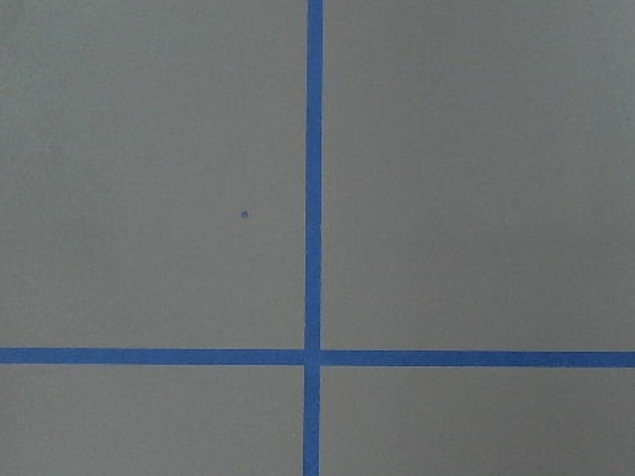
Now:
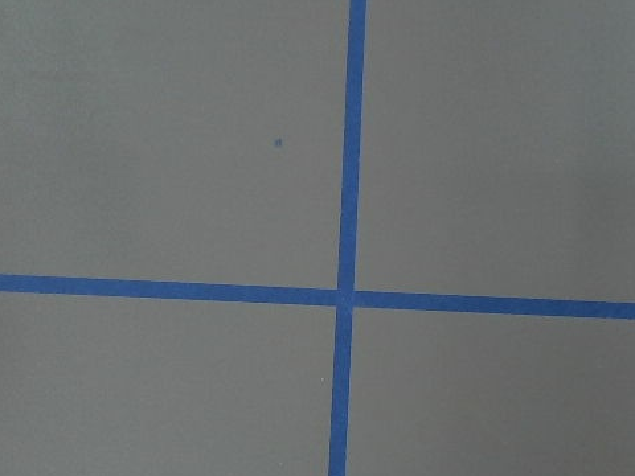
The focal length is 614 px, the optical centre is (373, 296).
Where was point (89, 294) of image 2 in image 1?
[71, 363]
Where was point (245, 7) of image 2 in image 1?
[210, 90]
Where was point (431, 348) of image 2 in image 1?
[396, 402]
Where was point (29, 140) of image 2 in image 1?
[12, 221]
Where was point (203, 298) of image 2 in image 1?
[178, 362]
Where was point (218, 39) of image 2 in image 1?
[186, 120]
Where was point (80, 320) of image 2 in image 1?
[63, 388]
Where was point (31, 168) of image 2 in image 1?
[14, 247]
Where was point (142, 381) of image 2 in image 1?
[122, 444]
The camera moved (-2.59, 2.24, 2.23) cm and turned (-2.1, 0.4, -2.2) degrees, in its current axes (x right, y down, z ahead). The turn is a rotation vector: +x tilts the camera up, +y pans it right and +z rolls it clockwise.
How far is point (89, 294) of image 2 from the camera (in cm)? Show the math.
In image 1: (71, 363)
Lens distortion: small
Without the rotation = (71, 363) rotated by (2.1, -0.4, 2.2) degrees = (65, 329)
Shift in y = 329 - 294 = 35 px
Pixels from centre = 329 - 296 = 33 px
Depth = (focal length * move down - pixels from centre * move ahead) / shift = (614 * 2.24 - 33 * 2.23) / 35 = (1375.36 - 73.59) / 35 = 1301.77 / 35 = 37.2 cm
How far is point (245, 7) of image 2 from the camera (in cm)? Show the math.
In image 1: (210, 90)
Lens distortion: small
Without the rotation = (210, 90) rotated by (2.1, -0.4, 2.2) degrees = (212, 58)
Shift in y = 58 - 7 = 51 px
Pixels from centre = 58 - 296 = -238 px
Depth = (focal length * move down - pixels from centre * move ahead) / shift = (614 * 2.24 - (-238) * 2.23) / 51 = (1375.36 - (-530.74)) / 51 = 1906.1 / 51 = 37.4 cm
